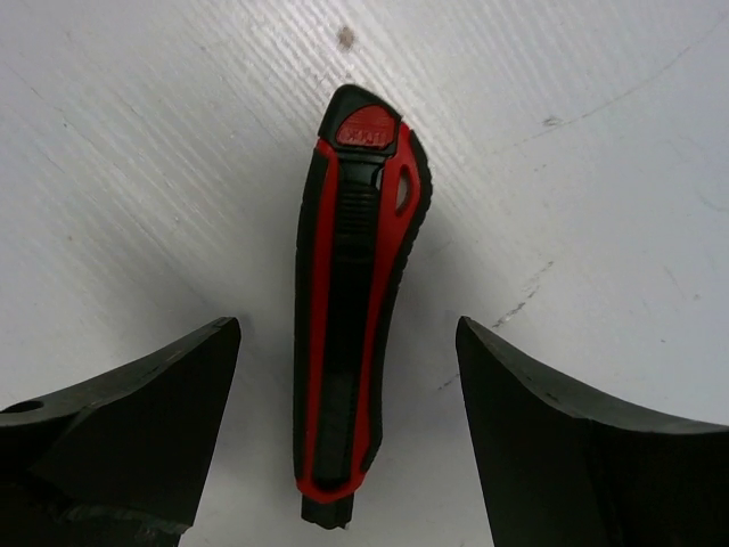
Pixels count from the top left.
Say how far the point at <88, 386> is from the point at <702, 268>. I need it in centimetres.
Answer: Best guess: 19.9 cm.
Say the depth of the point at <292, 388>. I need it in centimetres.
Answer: About 17.0 cm.
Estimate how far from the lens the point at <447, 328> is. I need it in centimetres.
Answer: The depth is 16.7 cm.
